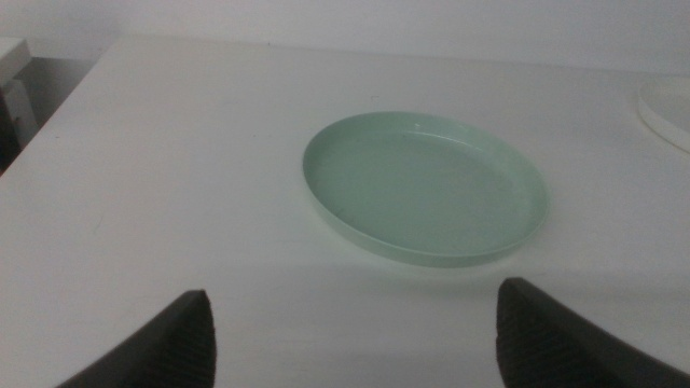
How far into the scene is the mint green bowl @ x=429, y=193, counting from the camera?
approximately 37.5 cm

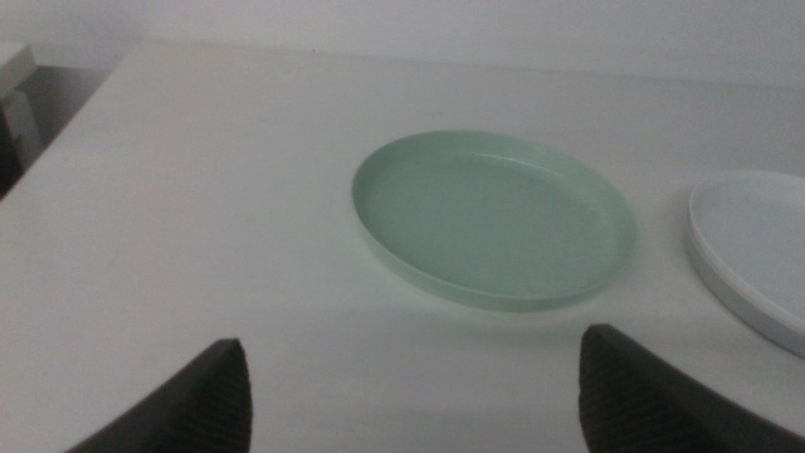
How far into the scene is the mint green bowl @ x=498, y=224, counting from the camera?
approximately 37.7 cm

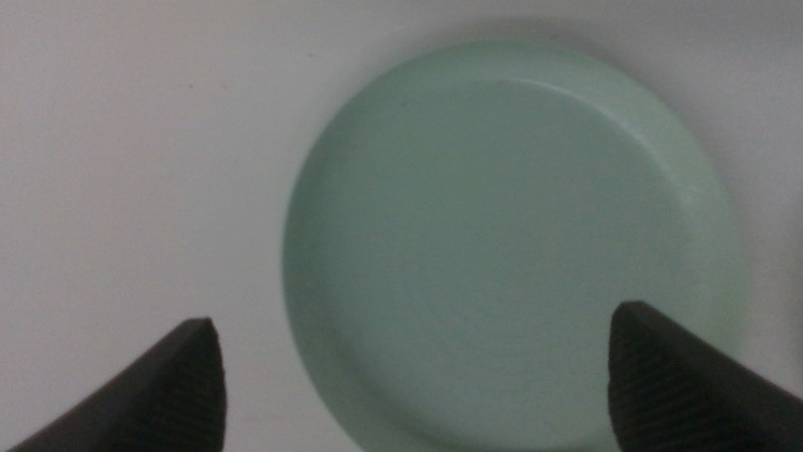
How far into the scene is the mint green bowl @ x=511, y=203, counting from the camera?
approximately 27.6 cm

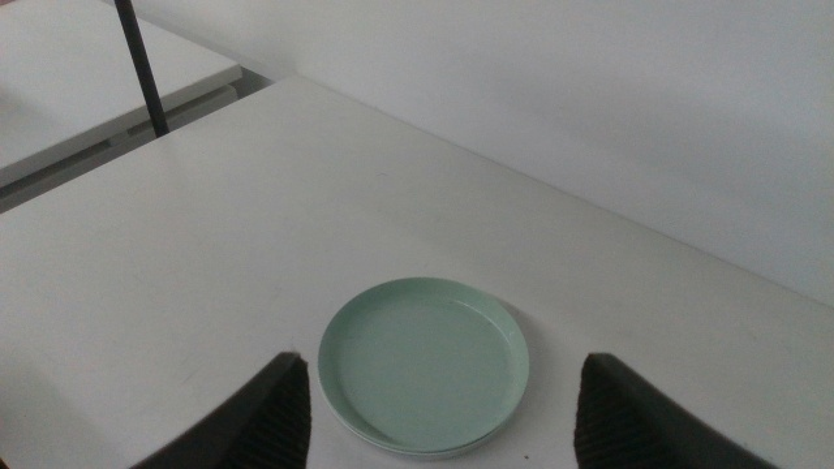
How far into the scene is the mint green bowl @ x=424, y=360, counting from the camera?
approximately 54.2 cm

